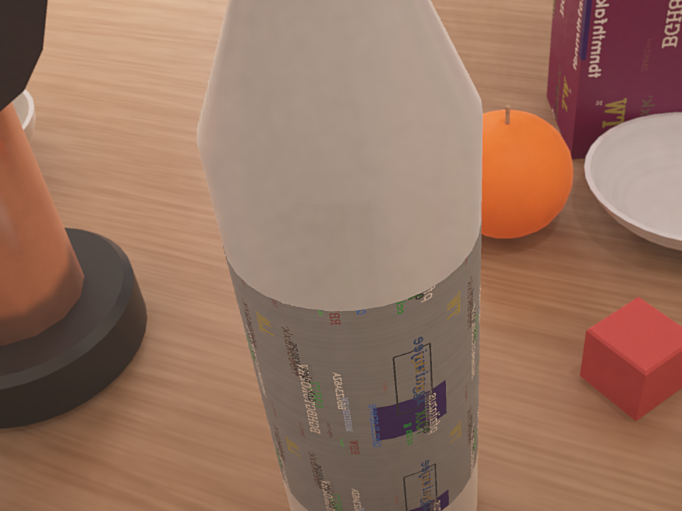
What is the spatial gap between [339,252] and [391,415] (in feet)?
0.220

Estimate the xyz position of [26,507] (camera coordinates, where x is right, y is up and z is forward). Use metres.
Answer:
(-0.135, -0.109, 0.360)

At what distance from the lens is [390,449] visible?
26.0cm

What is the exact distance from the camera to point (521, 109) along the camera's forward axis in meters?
0.552

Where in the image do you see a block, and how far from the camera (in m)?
[634, 358], 0.346 m

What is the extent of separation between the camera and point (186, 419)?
387 mm

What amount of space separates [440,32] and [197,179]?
1.140ft

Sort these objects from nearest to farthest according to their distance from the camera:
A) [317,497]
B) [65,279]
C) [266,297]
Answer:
[266,297] < [317,497] < [65,279]

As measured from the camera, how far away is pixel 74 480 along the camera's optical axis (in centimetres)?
36.8

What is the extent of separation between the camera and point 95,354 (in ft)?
1.271

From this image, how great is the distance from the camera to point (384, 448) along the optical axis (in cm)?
25.9

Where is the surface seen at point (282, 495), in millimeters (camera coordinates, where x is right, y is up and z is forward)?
(-25, -101, 352)

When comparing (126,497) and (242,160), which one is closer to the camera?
(242,160)

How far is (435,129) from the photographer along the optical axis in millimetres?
197

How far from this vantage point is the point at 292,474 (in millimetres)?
291

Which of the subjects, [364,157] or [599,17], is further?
[599,17]

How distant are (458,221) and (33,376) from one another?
238 mm

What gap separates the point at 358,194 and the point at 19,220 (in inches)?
8.45
